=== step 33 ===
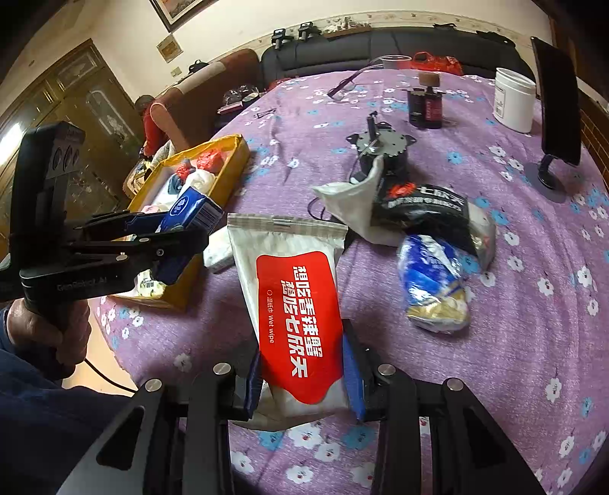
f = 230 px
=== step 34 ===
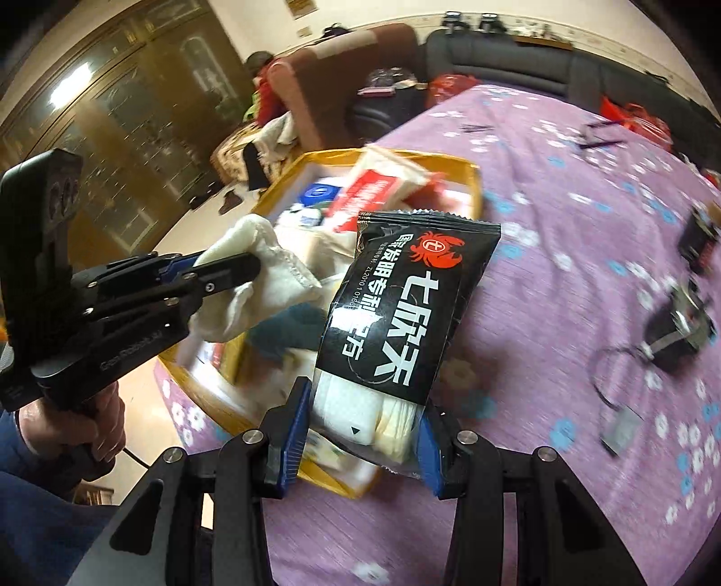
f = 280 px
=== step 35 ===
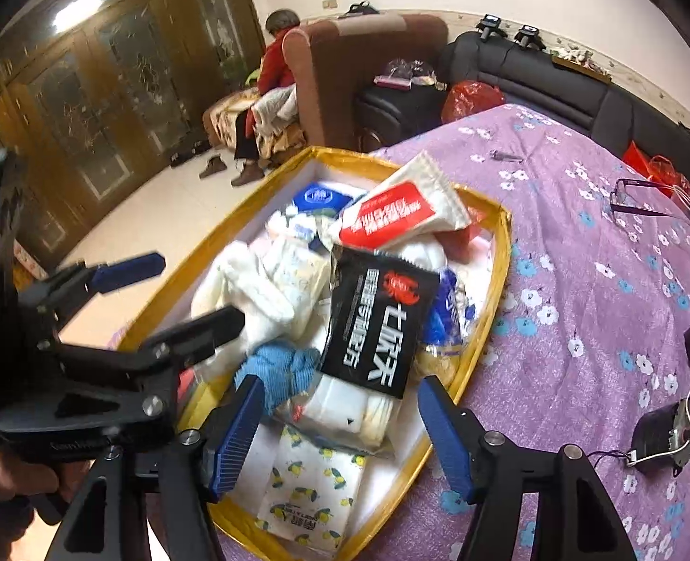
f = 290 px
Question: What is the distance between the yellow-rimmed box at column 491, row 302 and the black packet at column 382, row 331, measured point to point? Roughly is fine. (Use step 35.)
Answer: Roughly 9 cm

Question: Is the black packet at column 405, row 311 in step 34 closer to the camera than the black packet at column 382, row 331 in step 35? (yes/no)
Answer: Yes

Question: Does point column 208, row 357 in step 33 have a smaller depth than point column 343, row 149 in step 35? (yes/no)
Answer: Yes

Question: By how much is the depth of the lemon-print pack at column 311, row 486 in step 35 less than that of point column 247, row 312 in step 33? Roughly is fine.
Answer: 9 cm

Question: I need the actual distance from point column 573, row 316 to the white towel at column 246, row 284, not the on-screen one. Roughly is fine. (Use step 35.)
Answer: Roughly 27 cm

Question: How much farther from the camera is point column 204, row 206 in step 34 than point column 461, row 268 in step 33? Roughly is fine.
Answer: 209 cm

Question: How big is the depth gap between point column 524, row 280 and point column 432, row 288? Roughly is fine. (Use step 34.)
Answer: Roughly 10 cm

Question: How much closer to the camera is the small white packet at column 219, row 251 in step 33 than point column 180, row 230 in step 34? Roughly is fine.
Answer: 194 cm

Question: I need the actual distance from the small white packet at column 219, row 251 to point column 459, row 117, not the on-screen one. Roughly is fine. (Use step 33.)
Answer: Roughly 44 cm

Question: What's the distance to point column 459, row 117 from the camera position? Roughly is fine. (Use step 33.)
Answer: Roughly 28 cm

